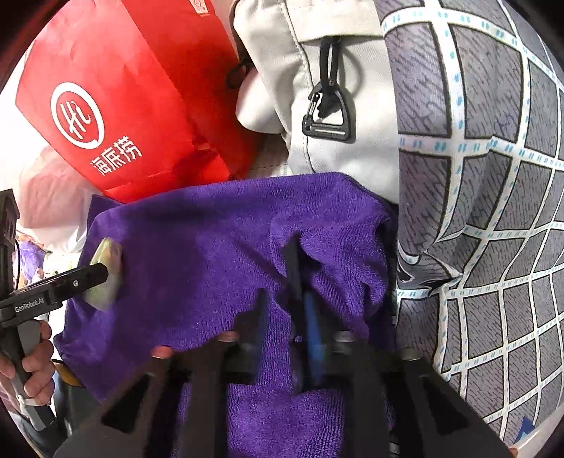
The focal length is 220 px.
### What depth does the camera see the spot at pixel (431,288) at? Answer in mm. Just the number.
89

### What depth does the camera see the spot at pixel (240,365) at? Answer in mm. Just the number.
67

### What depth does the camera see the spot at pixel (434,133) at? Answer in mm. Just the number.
47

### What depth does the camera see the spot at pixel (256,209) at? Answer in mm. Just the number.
159

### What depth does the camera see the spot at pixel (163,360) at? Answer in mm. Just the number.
61

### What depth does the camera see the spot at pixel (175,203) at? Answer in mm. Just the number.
177

